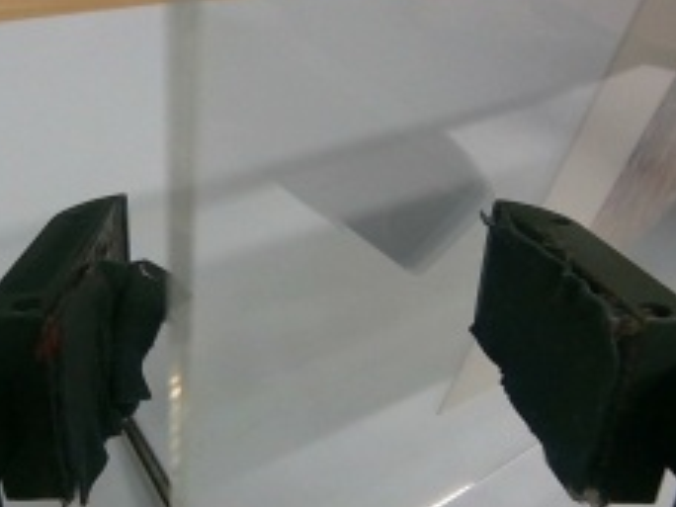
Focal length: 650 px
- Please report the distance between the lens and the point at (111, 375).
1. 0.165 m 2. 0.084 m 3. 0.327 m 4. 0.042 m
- 2. 0.084 m
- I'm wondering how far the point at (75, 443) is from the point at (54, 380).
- 0.010 m
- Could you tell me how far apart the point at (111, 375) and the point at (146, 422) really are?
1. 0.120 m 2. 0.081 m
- 1. 0.120 m
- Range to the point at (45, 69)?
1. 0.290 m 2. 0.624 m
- 1. 0.290 m
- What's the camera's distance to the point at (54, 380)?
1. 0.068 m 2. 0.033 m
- 1. 0.068 m
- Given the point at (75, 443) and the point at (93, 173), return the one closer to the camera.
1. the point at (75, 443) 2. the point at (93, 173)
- 1. the point at (75, 443)
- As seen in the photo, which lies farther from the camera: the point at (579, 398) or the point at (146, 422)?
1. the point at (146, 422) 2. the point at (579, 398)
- 1. the point at (146, 422)
